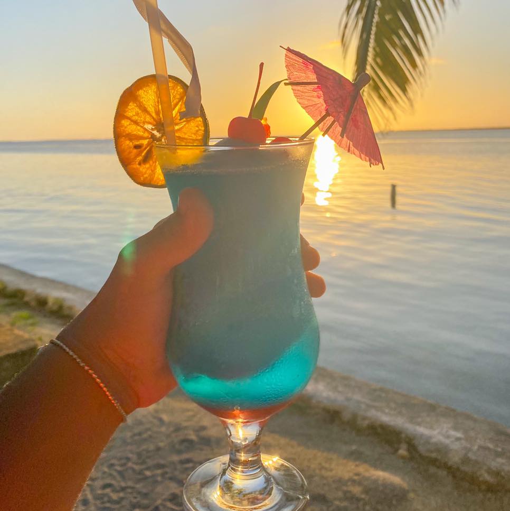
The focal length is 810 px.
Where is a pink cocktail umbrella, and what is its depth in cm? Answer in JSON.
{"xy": [333, 104], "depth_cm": 40.0}
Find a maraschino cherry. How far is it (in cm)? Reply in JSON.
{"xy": [249, 123], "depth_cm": 40.3}
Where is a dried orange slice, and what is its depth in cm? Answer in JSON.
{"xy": [150, 128], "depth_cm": 44.4}
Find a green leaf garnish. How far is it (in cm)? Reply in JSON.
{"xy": [265, 101], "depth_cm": 42.0}
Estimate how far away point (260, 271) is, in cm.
40.6
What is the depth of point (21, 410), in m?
0.386
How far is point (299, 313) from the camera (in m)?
0.420
